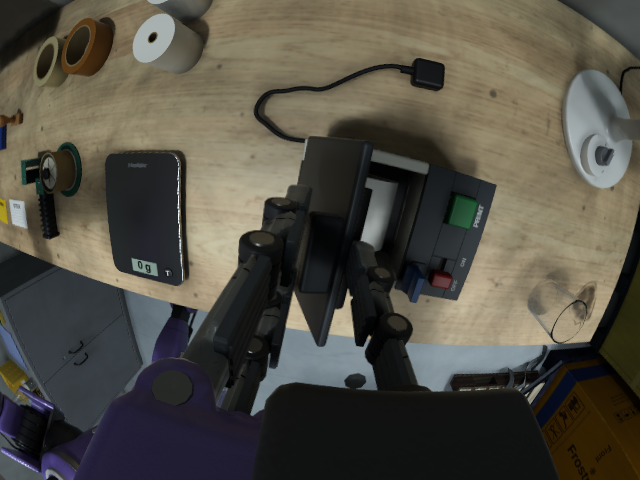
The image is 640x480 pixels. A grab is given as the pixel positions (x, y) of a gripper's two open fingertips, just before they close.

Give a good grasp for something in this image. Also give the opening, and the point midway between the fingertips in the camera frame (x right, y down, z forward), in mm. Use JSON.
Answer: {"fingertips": [[149, 71], [182, 16]], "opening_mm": 90, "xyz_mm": [-213, -270, 278]}

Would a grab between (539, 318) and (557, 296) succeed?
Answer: No

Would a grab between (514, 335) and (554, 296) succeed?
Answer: No

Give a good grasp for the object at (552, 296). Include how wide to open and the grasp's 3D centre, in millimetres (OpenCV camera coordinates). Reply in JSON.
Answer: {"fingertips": [[535, 324], [572, 284]], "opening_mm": 89, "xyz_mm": [372, 103, 326]}

